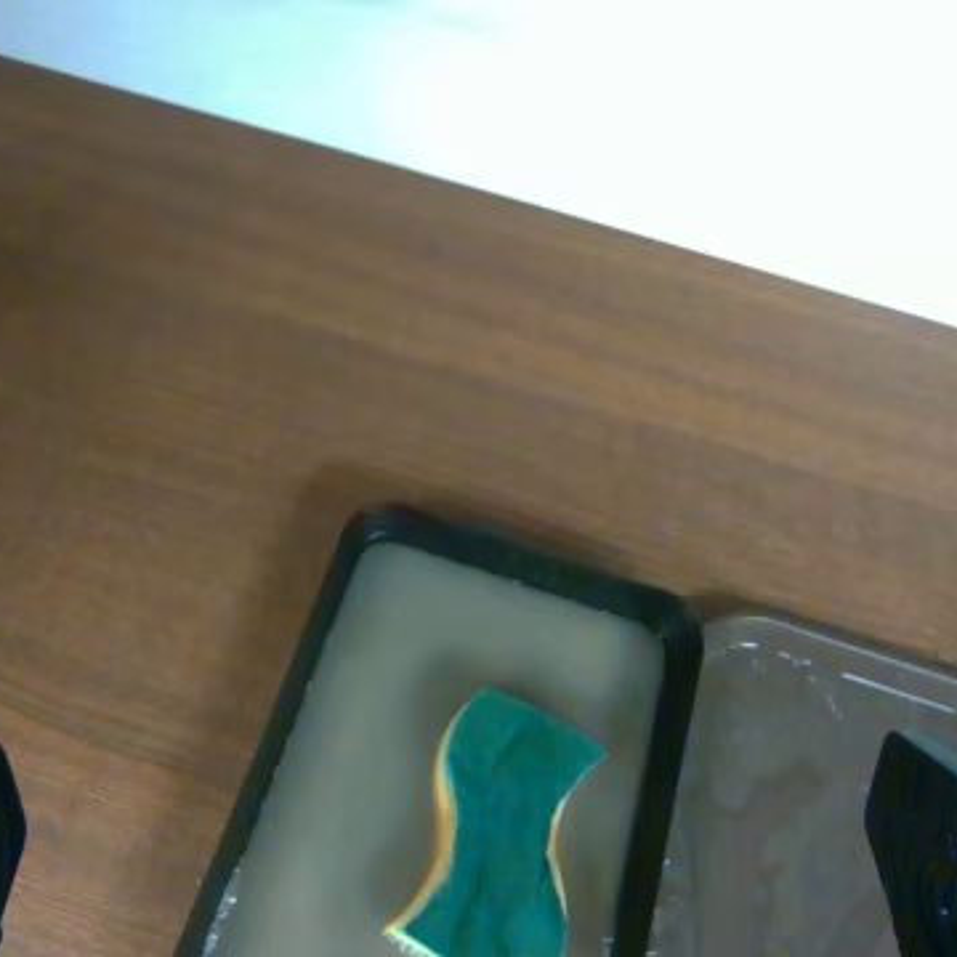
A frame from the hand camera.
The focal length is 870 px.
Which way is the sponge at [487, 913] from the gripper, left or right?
right

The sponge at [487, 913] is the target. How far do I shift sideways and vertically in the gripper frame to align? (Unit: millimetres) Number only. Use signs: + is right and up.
16, -257

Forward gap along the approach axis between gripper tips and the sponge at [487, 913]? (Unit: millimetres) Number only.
179

